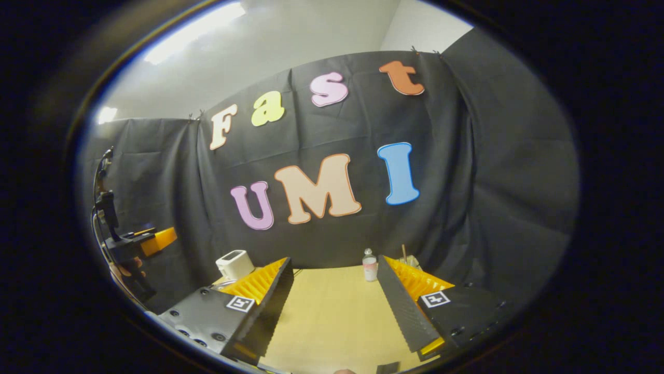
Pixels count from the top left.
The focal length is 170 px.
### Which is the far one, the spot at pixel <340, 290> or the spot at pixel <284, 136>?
spot at pixel <284, 136>

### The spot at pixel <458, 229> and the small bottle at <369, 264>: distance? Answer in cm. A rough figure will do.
57

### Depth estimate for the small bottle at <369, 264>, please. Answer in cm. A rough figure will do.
64

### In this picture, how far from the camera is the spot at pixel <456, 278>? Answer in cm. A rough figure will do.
71

